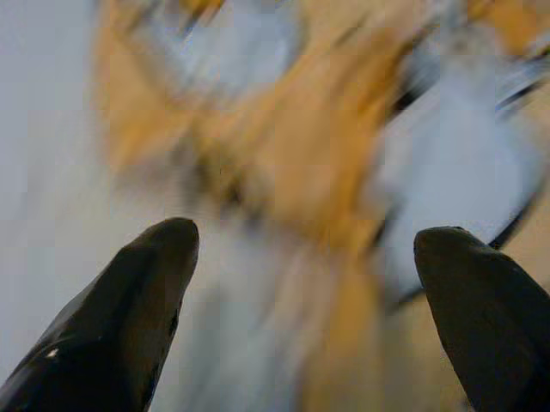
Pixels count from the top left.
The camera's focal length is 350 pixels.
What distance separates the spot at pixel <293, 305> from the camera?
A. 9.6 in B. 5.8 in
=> B.
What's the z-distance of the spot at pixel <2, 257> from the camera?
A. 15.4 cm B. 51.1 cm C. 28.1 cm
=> A.
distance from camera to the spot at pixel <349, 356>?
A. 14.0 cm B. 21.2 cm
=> A.
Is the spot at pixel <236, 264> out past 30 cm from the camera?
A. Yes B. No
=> B.
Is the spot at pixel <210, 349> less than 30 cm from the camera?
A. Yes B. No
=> A.
